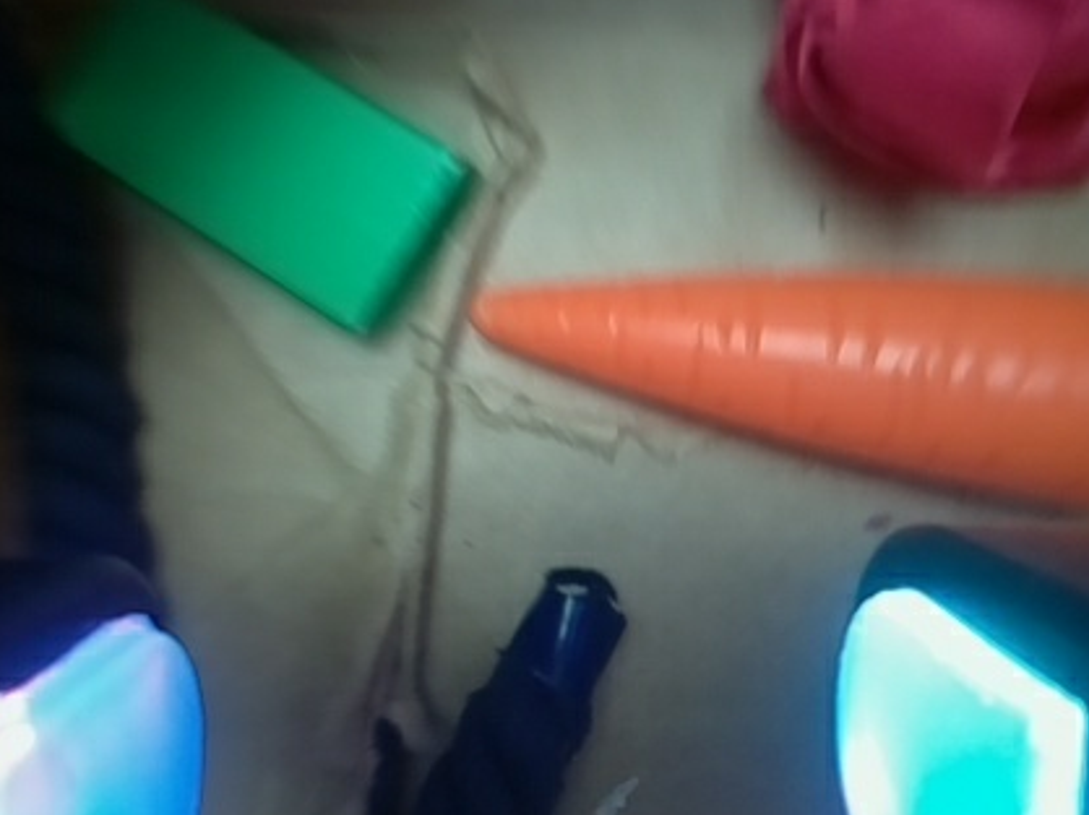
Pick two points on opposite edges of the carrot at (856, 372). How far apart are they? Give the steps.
Real span ≈ 2.4 cm
Opposite edges: (850, 458), (864, 277)
Span in the image = √((864 − 850)² + (458 − 277)²) = 182 px
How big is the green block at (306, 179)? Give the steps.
Real span ≈ 6.2 cm
Opposite edges: (87, 36), (425, 257)
Span in the image = √((425 − 87)² + (257 − 36)²) = 404 px
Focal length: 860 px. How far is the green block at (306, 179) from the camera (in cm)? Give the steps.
Distance from the camera = focal length × real span / span in the image = 860 × 6.2 / 404 = 13.2 cm
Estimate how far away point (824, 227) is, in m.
0.126
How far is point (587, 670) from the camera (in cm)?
11.6
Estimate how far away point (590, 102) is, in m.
0.132
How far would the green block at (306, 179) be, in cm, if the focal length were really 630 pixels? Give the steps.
Distance from the camera = focal length × real span / span in the image = 630 × 6.2 / 404 = 9.7 cm
